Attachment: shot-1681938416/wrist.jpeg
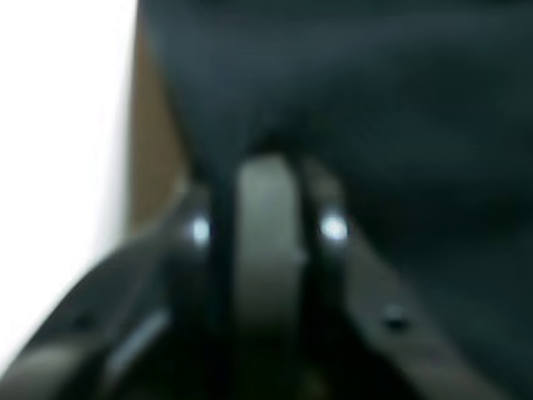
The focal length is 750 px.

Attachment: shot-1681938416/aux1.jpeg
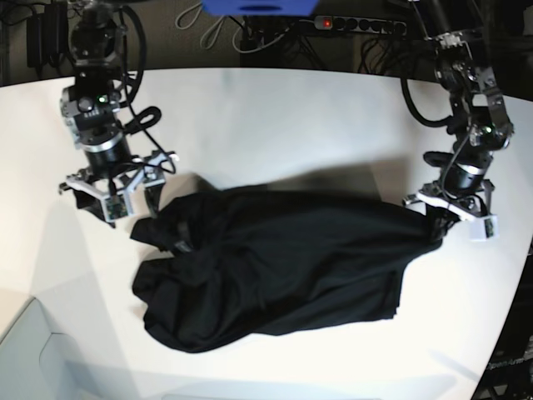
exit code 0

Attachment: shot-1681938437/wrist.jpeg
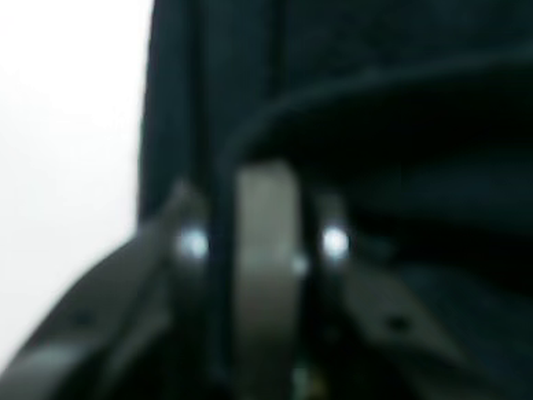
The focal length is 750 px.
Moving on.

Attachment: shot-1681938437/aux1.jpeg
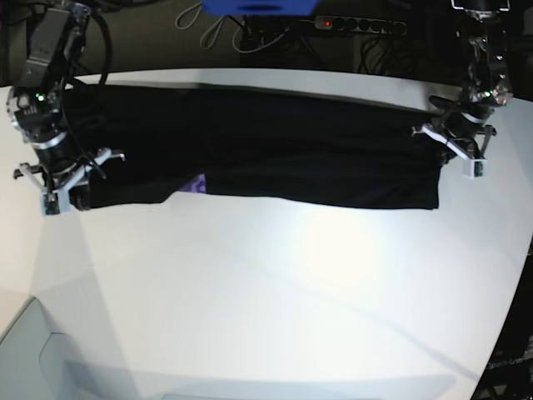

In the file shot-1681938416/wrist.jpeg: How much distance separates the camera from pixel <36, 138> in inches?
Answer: 9.3 in
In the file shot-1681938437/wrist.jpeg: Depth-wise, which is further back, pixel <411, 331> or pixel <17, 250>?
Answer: pixel <17, 250>
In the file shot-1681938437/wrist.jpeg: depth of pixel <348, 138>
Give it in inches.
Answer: 4.9 in
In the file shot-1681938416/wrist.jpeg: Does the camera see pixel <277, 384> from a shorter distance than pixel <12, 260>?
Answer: yes
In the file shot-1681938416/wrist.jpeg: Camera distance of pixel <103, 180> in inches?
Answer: 9.4 in
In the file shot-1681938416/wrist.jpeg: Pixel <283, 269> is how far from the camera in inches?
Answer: 4.0 in
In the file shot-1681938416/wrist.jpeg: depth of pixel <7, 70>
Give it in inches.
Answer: 9.7 in
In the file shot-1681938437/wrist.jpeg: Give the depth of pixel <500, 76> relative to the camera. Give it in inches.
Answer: 4.8 in
